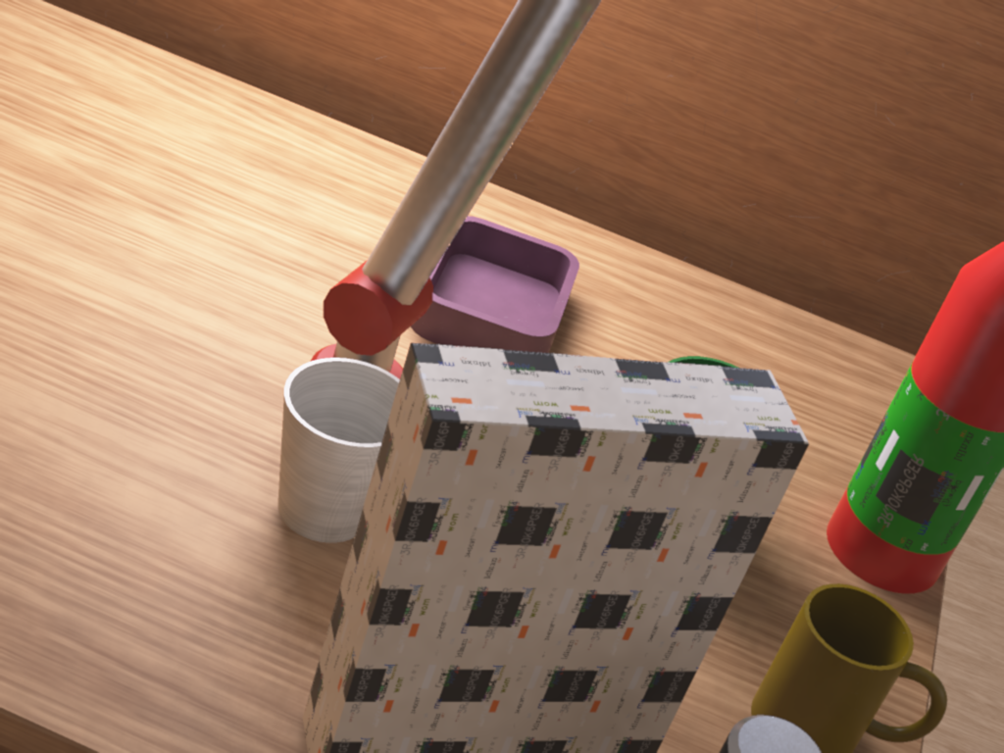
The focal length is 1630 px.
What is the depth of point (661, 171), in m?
1.478
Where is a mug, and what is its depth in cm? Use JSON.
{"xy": [839, 682], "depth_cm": 96.7}
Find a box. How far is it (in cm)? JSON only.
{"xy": [546, 551], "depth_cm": 80.5}
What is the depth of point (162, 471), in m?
1.067
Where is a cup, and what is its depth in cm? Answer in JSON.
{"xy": [322, 461], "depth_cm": 100.2}
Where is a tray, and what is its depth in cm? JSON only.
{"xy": [498, 290], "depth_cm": 133.4}
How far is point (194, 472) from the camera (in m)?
1.075
